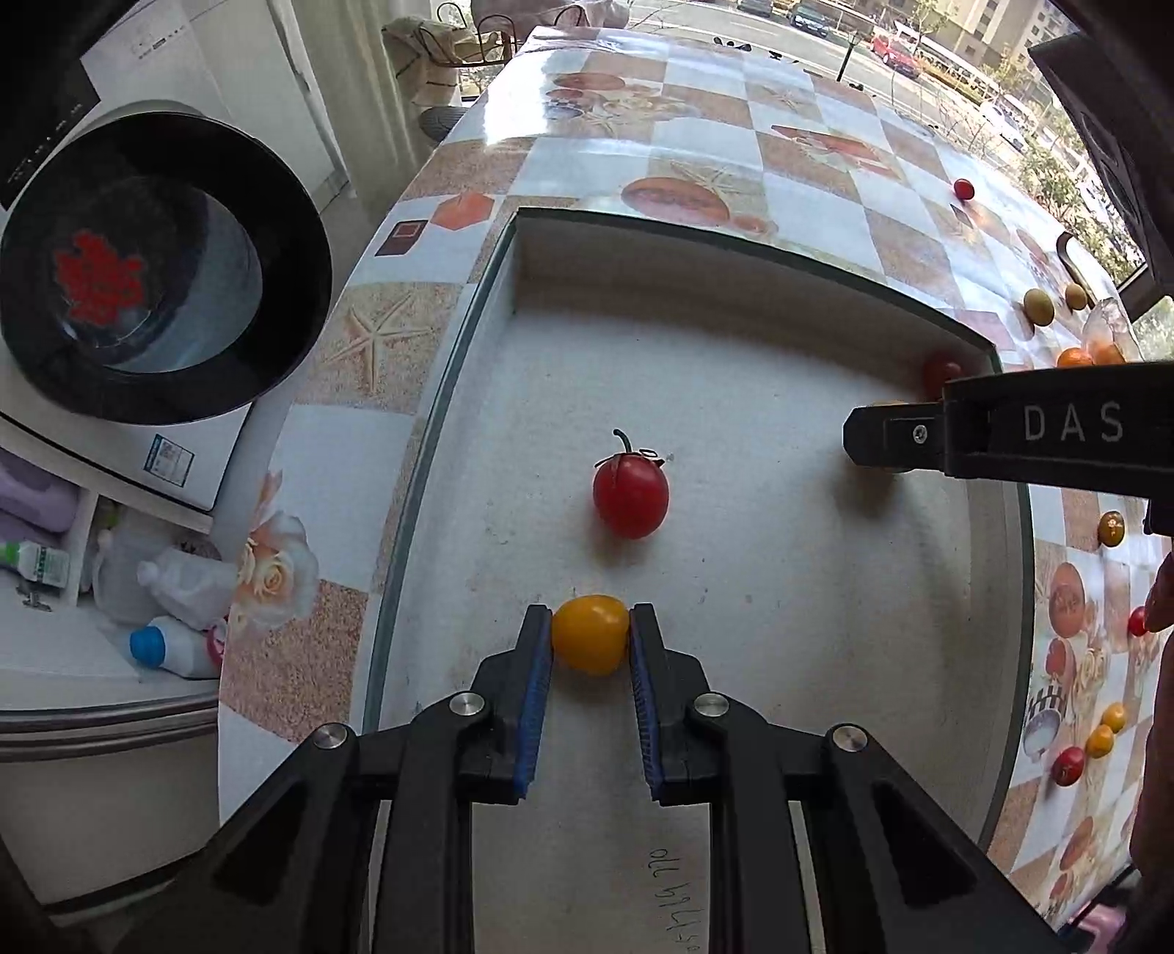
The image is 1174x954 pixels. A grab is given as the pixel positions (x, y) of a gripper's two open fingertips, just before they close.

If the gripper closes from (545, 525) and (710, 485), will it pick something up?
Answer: Yes

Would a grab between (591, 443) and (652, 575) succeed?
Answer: Yes

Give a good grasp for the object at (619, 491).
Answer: [[561, 477], [696, 528]]

